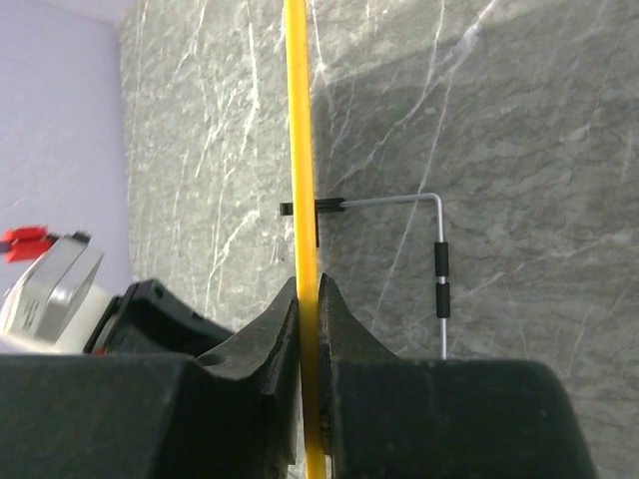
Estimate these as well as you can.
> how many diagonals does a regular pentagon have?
five
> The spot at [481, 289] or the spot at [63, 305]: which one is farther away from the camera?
The spot at [481, 289]
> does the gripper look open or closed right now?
closed, or nearly so
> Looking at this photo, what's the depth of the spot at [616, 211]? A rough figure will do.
22cm
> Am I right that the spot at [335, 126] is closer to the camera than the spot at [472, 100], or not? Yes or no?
No
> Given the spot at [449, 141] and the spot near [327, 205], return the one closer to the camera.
The spot at [449, 141]
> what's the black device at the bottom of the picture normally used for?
gripping and picking things up
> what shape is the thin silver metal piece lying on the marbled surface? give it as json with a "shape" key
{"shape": "bent rod with a right-angle corner"}
